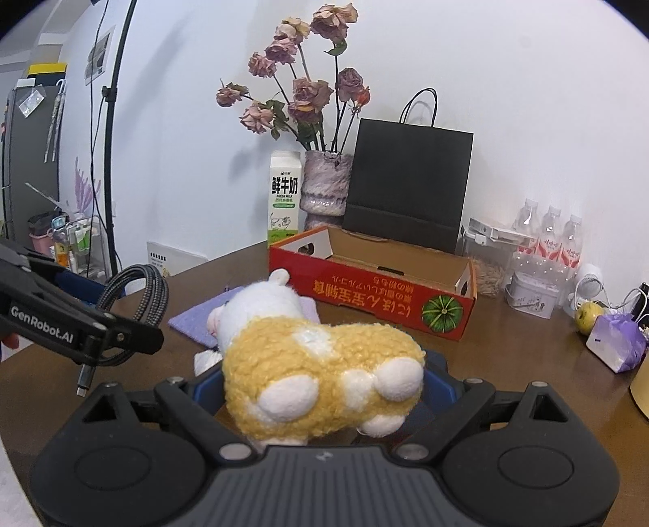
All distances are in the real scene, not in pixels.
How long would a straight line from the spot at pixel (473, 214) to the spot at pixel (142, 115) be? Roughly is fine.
Somewhere around 134 cm.
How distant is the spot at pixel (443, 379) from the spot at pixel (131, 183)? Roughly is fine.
Estimated: 150 cm.
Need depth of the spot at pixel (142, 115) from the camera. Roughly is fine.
Looks like 98 cm.
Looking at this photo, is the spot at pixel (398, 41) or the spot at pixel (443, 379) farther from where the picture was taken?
the spot at pixel (398, 41)
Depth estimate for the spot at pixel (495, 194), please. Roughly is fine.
It's 59 cm away.
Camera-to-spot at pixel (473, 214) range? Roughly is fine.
Somewhere near 63 cm.
